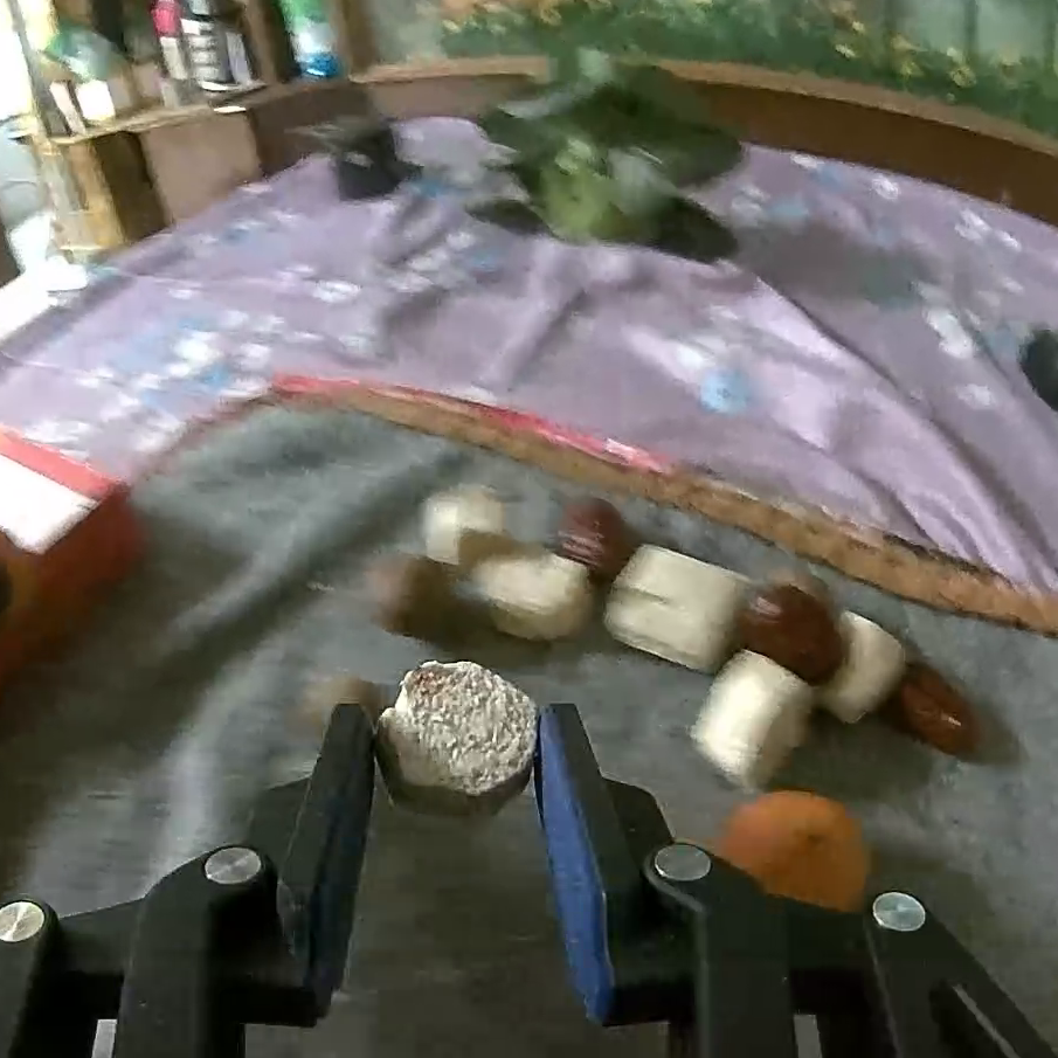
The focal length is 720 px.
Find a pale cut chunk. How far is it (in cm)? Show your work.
Position in the image: (458, 745)
Edges: (451, 813), (459, 661)
Span in the image = √((459 − 451)² + (813 − 661)²) = 152 px
Physical span ≈ 2.7 cm
Distance = focal length × physical span ÷ span in the image = 720 × 2.7 ÷ 152 = 12.8 cm
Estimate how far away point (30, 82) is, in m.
1.563
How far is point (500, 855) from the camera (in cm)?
15.8
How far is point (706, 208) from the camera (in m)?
0.429
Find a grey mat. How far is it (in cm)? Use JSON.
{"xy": [961, 838], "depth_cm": 13.3}
